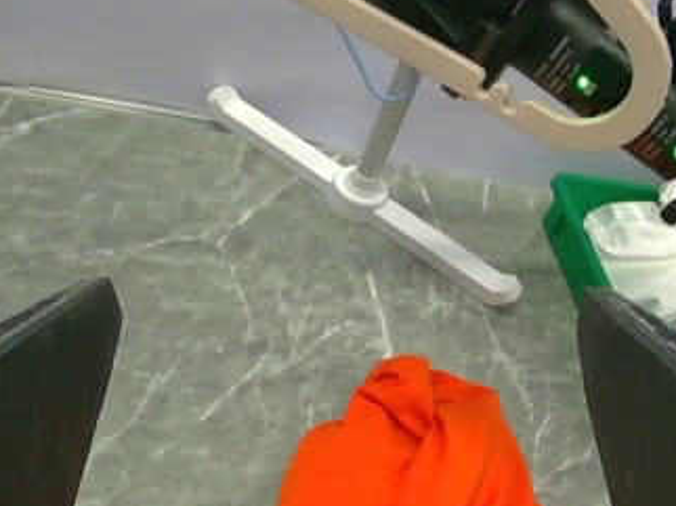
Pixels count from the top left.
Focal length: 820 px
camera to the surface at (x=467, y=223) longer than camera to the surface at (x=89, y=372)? Yes.
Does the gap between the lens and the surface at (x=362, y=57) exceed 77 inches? No.
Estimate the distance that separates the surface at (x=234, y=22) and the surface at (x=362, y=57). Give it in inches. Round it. 5
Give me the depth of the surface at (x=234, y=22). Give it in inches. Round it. 32
